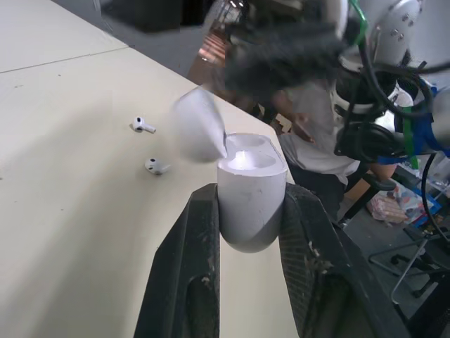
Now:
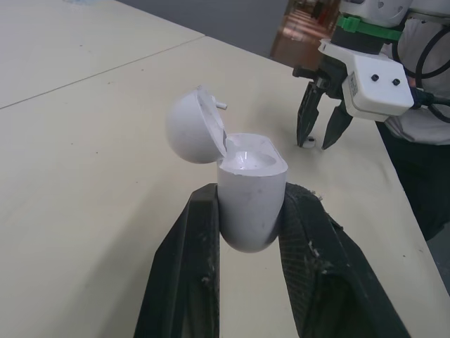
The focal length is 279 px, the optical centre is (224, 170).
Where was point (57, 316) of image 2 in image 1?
out of view
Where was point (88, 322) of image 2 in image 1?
out of view
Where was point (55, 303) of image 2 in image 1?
out of view
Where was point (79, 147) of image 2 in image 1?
out of view
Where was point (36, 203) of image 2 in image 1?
out of view
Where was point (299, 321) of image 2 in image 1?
on the gripper
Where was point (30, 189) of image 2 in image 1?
out of view
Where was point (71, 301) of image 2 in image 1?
out of view
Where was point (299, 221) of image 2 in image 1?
on the gripper
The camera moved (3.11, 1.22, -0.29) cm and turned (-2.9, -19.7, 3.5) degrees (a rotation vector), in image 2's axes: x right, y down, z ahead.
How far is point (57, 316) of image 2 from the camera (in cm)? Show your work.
In image 1: out of view, so can't triangulate
Depth by eye ~ 14.1 cm
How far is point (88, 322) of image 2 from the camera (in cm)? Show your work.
In image 1: out of view, so can't triangulate
Depth by eye ~ 14.3 cm
